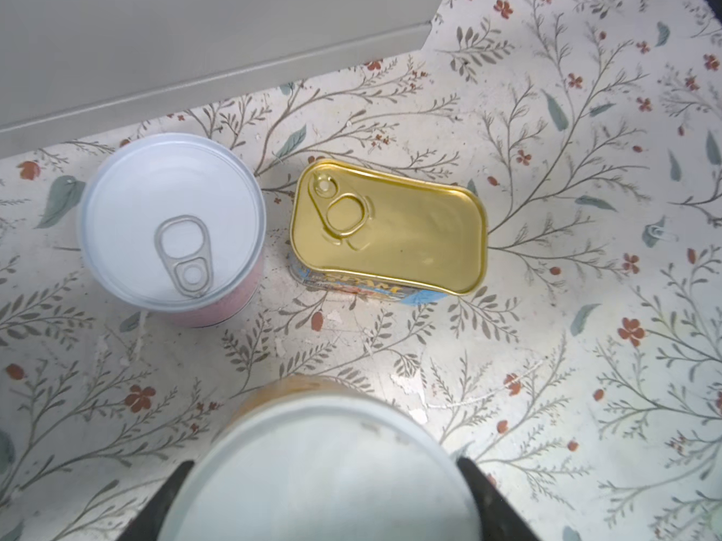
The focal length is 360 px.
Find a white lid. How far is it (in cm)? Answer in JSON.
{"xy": [324, 503], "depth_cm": 6.9}
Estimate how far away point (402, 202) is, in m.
0.19
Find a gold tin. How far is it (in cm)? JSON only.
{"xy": [389, 235], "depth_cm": 18.2}
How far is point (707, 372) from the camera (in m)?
0.25
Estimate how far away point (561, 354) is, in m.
0.23
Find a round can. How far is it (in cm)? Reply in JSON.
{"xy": [173, 203], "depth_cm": 15.6}
